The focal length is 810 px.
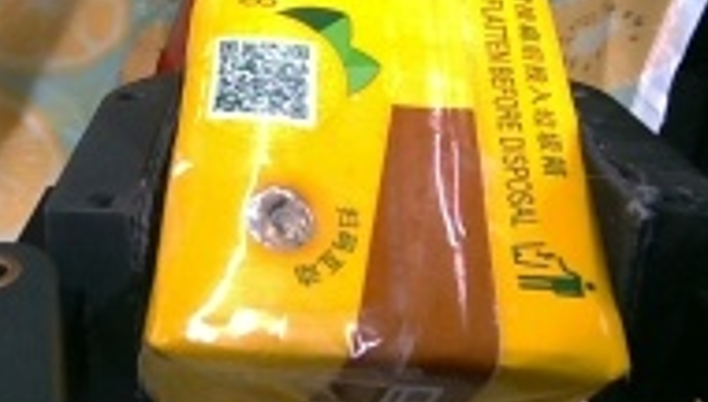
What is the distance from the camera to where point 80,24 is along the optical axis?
21.0 centimetres

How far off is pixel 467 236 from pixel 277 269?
1.7 centimetres

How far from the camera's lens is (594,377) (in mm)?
70

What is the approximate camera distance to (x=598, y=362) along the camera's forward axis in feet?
0.230

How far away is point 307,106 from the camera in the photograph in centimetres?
7.6

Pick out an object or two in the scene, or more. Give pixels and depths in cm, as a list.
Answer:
- yellow drink carton (374, 184): 7.4 cm

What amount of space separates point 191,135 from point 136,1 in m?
0.163

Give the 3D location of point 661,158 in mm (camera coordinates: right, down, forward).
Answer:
(29, -4, 80)

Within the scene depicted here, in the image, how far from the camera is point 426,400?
71 millimetres

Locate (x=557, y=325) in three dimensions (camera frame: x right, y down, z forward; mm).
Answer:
(17, 10, 70)

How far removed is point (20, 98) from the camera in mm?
195

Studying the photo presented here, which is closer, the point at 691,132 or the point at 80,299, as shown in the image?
the point at 80,299

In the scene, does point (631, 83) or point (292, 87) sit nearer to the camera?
point (292, 87)

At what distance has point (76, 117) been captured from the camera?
200 mm

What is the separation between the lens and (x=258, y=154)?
0.072 m

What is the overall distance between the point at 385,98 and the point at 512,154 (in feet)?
0.043

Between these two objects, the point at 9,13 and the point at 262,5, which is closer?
the point at 262,5
